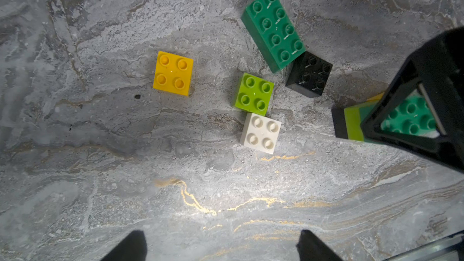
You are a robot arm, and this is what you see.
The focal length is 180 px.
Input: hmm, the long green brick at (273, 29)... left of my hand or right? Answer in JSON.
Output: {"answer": "right"}
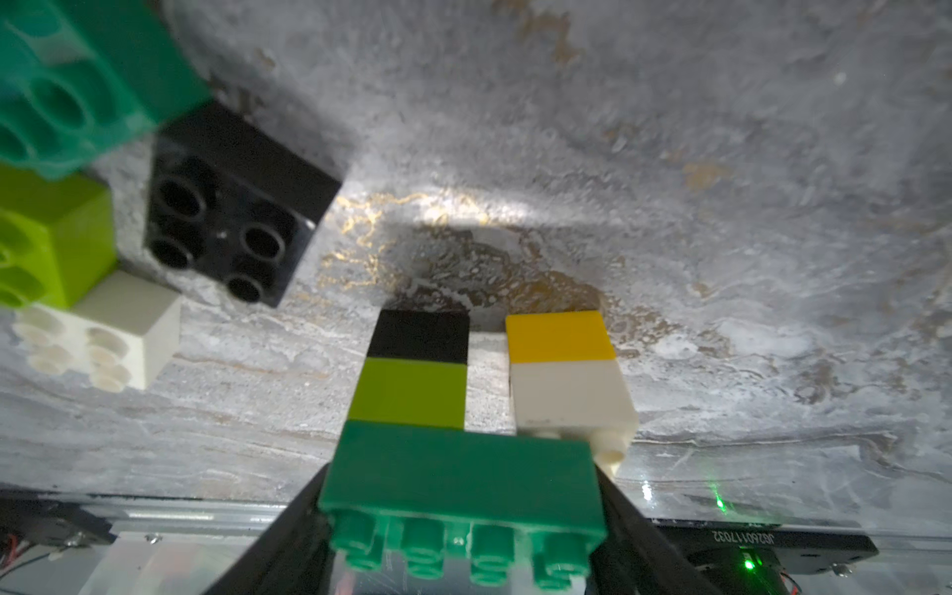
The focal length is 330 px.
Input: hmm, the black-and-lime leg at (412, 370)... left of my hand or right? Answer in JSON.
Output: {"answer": "left"}
